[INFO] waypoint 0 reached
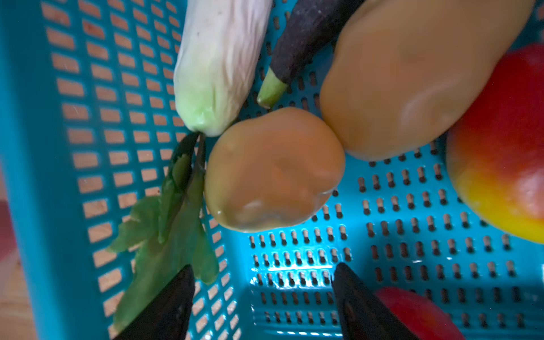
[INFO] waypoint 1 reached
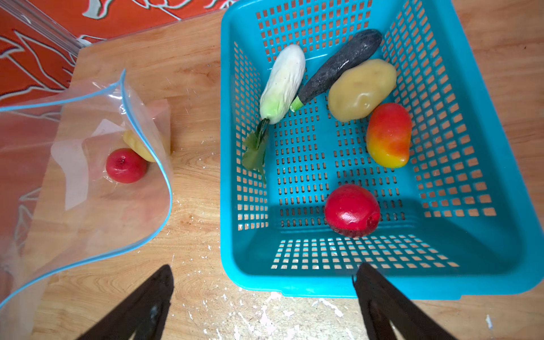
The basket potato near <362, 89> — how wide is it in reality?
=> About 63mm.
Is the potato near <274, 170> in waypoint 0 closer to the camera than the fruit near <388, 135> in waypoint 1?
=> Yes.
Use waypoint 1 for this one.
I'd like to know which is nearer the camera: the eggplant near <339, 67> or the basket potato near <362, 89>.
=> The basket potato.
